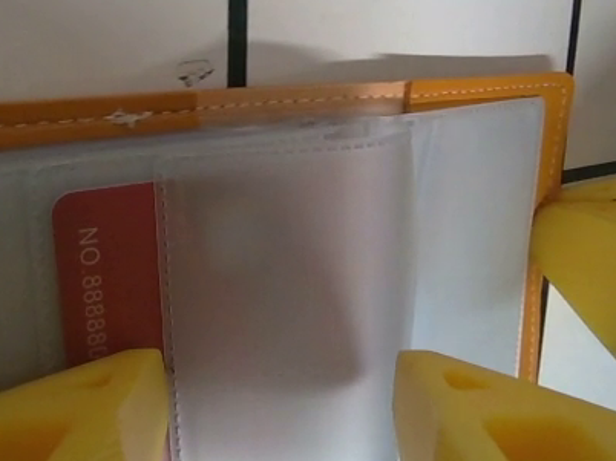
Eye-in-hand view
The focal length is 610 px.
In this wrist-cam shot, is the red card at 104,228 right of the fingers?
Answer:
no
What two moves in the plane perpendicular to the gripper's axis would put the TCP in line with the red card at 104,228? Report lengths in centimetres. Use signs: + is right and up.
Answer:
(-2.6, 2.3)
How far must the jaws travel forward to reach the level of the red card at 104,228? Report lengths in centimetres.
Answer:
0.6
